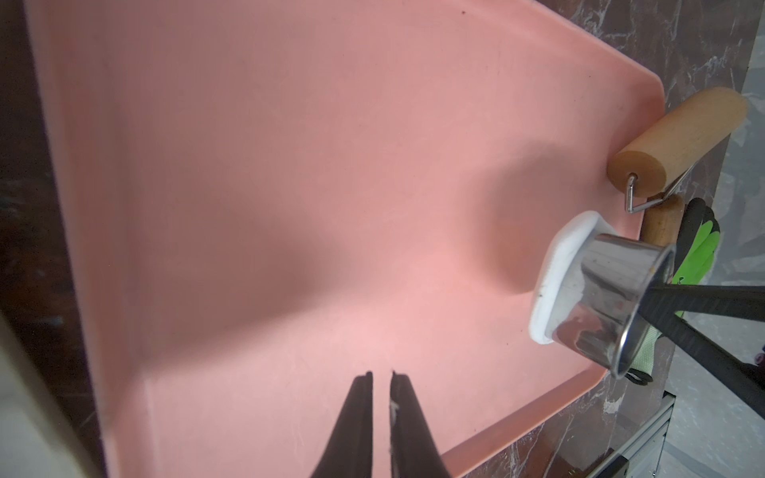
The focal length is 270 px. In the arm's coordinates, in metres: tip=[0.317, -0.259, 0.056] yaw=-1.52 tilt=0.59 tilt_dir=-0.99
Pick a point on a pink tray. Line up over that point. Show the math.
Pink tray: at (328, 168)
Spot straight below the gripper: (338, 336)
Gap right in the image: about -0.003 m
Gap up in the image: about 0.073 m
Image right, in the arm's axes = (cos(yaw), sin(yaw)) = (cos(-1.52), sin(-1.52)) = (0.051, -0.999)
Image up, in the arm's axes = (-sin(yaw), cos(yaw)) = (0.999, 0.051)
Move = gap right * image right + gap up * image up = -0.003 * (0.051, -0.999) + 0.073 * (0.999, 0.051) = (0.073, 0.007) m
Target = tip + move = (0.317, -0.259) + (0.073, 0.007) = (0.390, -0.252) m
Distance to move = sqrt(0.073^2 + 0.007^2) = 0.073 m
Already lined up (within 0.02 m)? 0.073 >= 0.02, so no
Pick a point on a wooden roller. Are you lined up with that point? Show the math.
Wooden roller: at (697, 125)
Spot straight below the gripper: (338, 336)
Gap right in the image: about 0.269 m
Gap up in the image: about 0.107 m
Image right, in the arm's axes = (cos(yaw), sin(yaw)) = (cos(-1.52), sin(-1.52)) = (0.051, -0.999)
Image up, in the arm's axes = (-sin(yaw), cos(yaw)) = (0.999, 0.051)
Move = gap right * image right + gap up * image up = 0.269 * (0.051, -0.999) + 0.107 * (0.999, 0.051) = (0.121, -0.263) m
Target = tip + move = (0.317, -0.259) + (0.121, -0.263) = (0.438, -0.522) m
Distance to move = sqrt(0.121^2 + (-0.263)^2) = 0.289 m
Lined up (within 0.02 m)? 0.289 >= 0.02, so no
